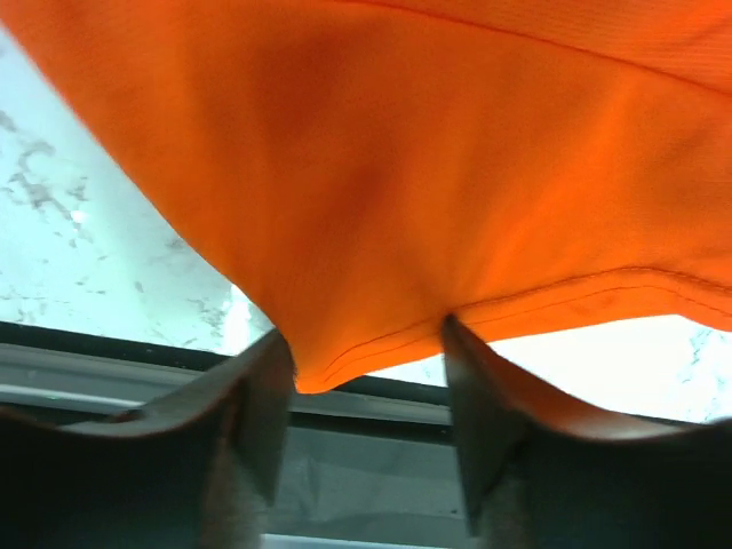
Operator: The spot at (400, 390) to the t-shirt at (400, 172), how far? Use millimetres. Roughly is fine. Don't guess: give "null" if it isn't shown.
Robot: Straight line: 96mm.
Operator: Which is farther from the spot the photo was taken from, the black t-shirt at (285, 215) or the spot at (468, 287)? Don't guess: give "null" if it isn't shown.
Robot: null
